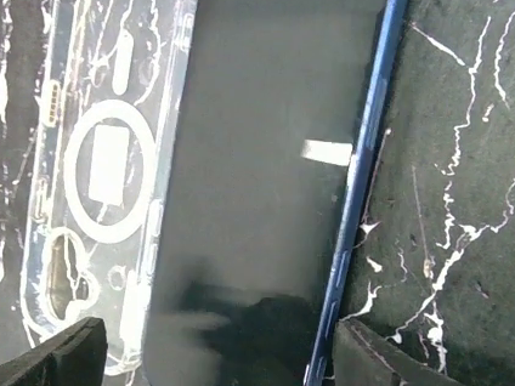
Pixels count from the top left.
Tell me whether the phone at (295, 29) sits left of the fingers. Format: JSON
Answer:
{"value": false}
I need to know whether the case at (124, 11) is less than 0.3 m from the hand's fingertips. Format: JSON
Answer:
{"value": true}
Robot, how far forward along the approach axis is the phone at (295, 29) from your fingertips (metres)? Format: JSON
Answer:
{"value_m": 0.070}
